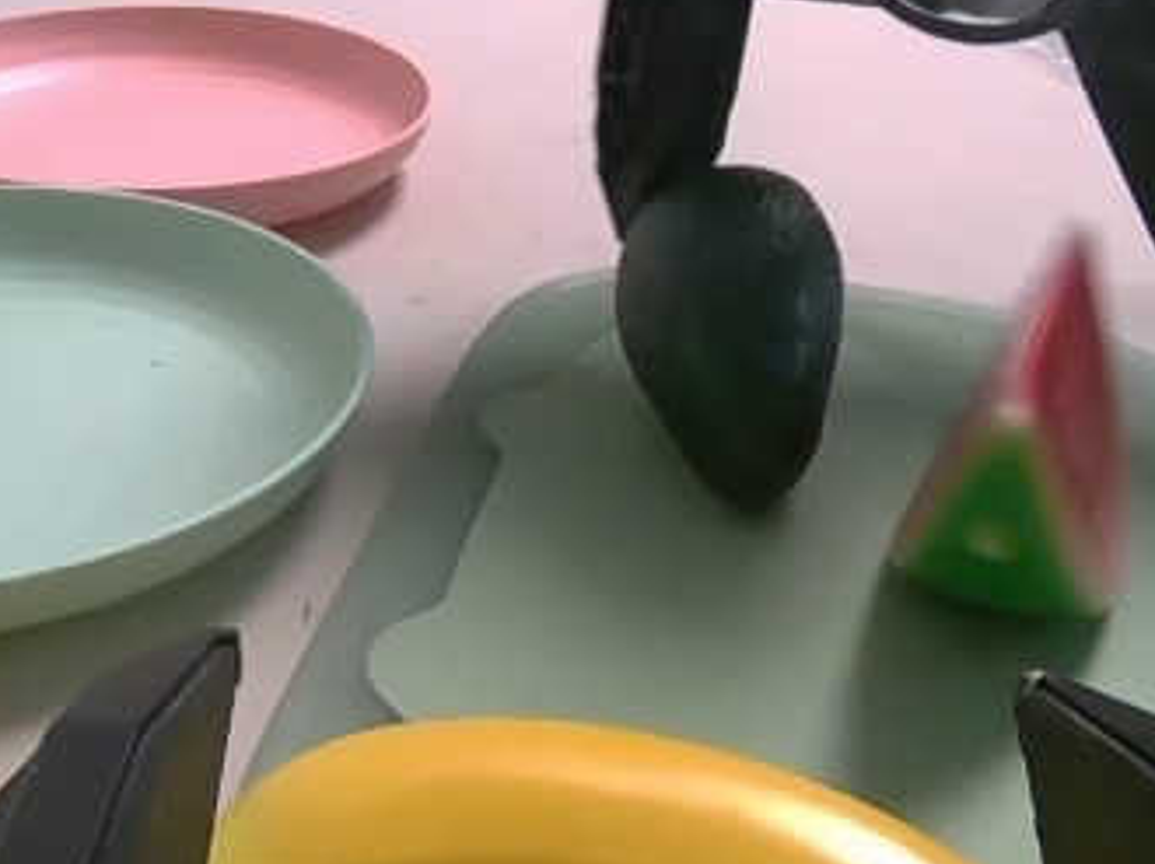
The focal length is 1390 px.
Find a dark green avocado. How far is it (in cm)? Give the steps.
Location: (729, 274)
Opposite edges: (729, 169), (729, 501)
Span in pixels = 501 - 169 = 332 px
Actual span ≈ 7.8 cm
Depth = focal length × actual span / span in pixels = 1390 × 7.8 / 332 = 32.7 cm
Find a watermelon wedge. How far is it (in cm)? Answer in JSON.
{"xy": [1016, 519], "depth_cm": 27.1}
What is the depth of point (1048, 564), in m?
0.28
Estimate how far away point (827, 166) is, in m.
0.52
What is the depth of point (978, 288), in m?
0.43
